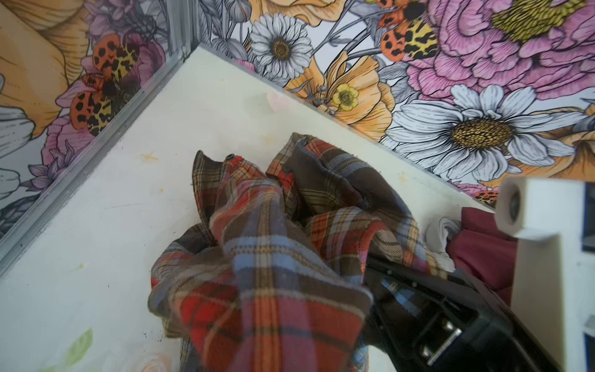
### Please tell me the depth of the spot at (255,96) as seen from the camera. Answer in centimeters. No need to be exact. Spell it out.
forty-three centimetres

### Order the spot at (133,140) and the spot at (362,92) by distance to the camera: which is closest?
the spot at (133,140)

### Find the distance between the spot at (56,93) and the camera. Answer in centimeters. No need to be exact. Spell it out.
twenty-five centimetres

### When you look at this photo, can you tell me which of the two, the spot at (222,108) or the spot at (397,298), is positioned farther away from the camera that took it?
the spot at (222,108)

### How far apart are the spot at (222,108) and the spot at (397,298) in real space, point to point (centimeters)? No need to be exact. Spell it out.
thirty-eight centimetres

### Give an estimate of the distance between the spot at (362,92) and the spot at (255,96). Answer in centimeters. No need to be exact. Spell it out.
twenty-three centimetres

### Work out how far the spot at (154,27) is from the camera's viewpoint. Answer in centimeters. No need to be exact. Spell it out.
thirty-seven centimetres

